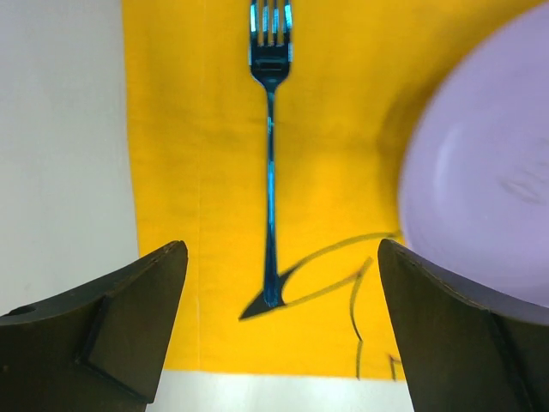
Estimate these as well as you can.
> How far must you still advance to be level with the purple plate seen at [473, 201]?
5.9 cm or so.
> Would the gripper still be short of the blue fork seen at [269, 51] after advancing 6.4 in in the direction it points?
no
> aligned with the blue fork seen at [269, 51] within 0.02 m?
no
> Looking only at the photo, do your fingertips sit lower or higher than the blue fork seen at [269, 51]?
The fingertips are lower in the photo.
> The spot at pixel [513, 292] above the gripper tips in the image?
No.
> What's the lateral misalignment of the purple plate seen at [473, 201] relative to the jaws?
It's 12.3 cm to the right.
